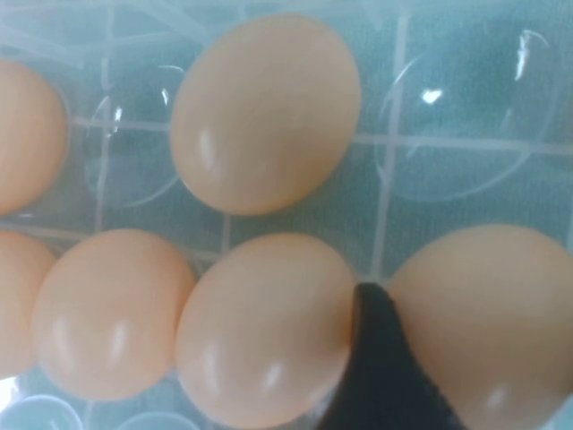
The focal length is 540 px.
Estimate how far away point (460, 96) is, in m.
0.14
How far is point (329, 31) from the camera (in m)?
0.13
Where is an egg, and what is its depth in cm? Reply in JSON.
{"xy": [267, 107], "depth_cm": 12.4}
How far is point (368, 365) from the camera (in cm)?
8.0
